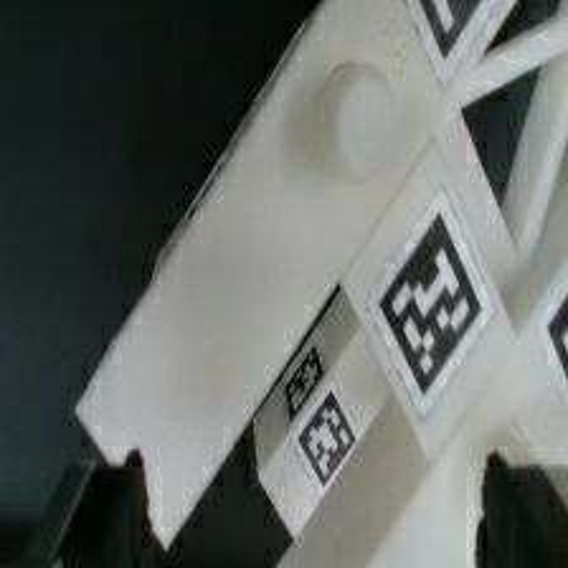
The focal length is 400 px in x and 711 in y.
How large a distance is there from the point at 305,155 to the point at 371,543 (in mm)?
68

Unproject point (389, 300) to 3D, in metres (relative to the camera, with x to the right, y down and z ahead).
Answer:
(0.028, 0.003, 0.109)

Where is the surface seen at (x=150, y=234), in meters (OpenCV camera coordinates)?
(-0.065, -0.012, 0.191)

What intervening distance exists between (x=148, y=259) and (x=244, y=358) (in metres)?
0.105

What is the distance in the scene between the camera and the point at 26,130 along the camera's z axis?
0.179 metres

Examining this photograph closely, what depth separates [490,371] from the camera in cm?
11.4

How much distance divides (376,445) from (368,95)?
3.01 inches

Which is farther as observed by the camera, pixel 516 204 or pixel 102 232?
pixel 102 232

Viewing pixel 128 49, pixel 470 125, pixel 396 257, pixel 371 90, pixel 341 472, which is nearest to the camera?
pixel 371 90

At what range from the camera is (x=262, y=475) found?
0.622ft

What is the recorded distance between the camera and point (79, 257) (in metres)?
0.189

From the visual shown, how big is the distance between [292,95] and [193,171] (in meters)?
0.102

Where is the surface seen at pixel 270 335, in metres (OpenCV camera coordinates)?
(-0.005, 0.008, 0.105)

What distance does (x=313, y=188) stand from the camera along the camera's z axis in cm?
10.1

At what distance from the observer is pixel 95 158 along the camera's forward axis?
183mm

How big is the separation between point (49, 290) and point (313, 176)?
14.9cm

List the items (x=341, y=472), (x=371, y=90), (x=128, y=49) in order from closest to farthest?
(x=371, y=90), (x=341, y=472), (x=128, y=49)

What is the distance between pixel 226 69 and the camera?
0.605 ft

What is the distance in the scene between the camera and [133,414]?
0.104 metres

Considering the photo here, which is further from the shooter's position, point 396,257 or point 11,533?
point 11,533

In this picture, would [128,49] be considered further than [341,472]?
Yes

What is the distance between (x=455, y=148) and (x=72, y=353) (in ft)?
0.580

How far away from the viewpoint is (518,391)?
116 millimetres
